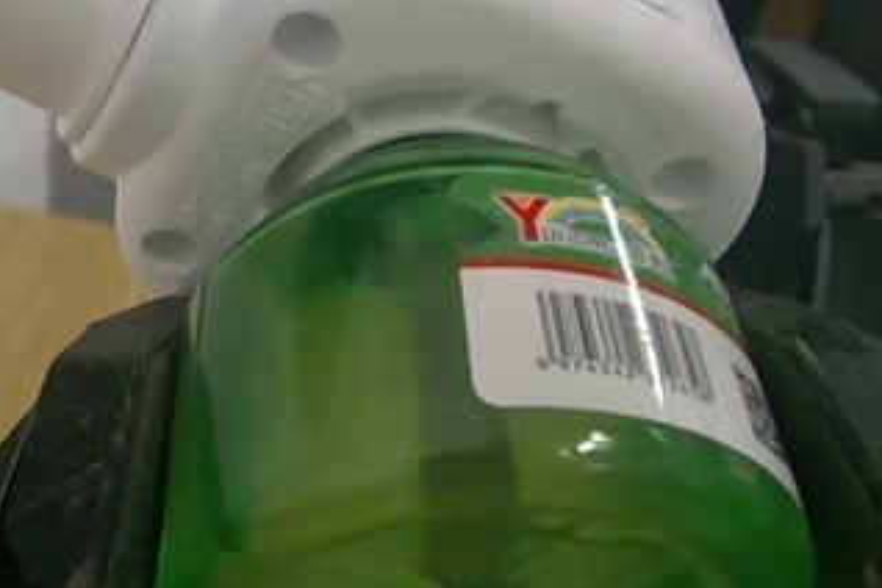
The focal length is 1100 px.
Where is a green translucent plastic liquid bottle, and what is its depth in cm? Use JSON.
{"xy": [483, 511], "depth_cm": 6.0}
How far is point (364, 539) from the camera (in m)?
0.061
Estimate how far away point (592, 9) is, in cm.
8.2
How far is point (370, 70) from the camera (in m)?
0.083
